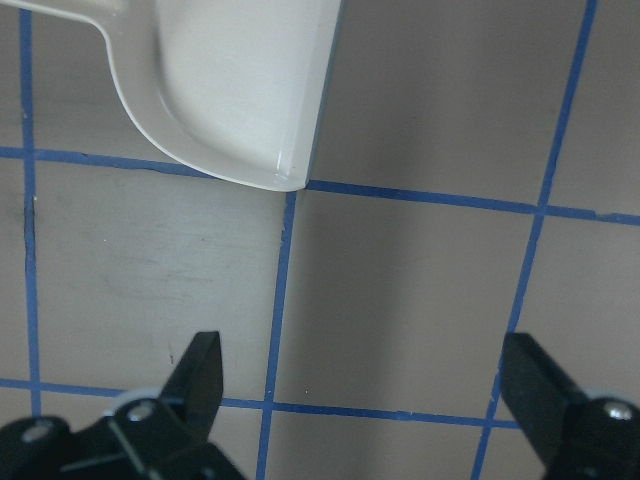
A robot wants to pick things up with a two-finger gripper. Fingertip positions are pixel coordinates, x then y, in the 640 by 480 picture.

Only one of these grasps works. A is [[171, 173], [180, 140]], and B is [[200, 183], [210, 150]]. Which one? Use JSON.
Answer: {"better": "B", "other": "slips"}

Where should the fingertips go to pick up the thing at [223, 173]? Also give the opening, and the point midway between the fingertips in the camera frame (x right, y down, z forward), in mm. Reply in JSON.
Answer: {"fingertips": [[236, 194], [243, 159]], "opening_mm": 32, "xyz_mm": [-77, -57, 424]}

